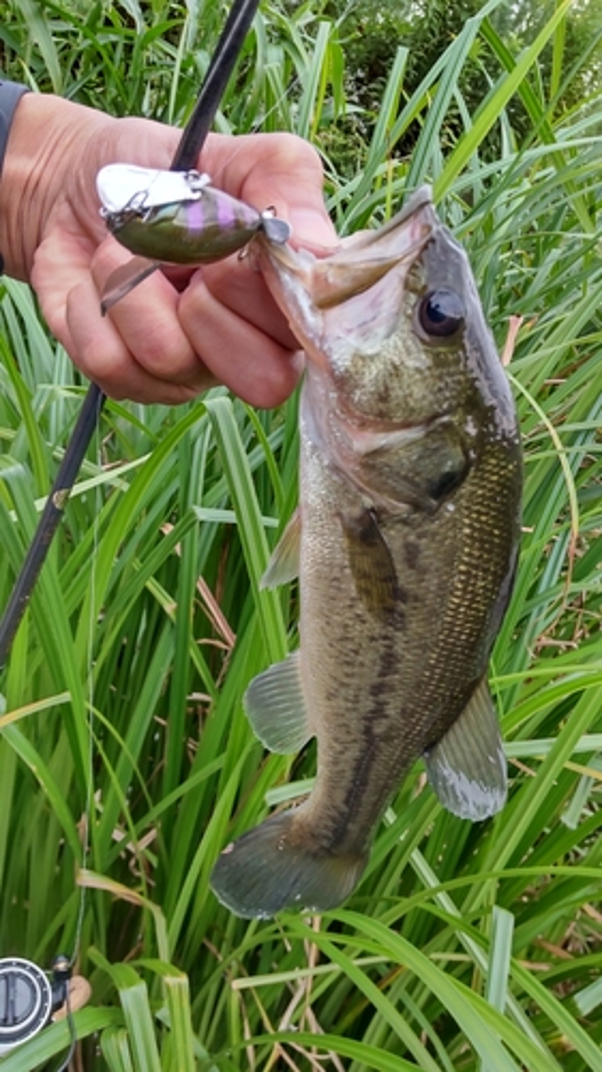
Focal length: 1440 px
**Question:** Determine whether the fishing lure at x=176, y=219 or the fish at x=384, y=554 is closer to the camera.
**Answer:** The fishing lure.

**Question:** Where along the depth axis is the surface at x=333, y=727, counting from the camera?
**Answer:** 58.2 cm.

**Question:** Under 30 cm from the camera, the surface at x=502, y=414? (yes/no)
**Answer:** No.

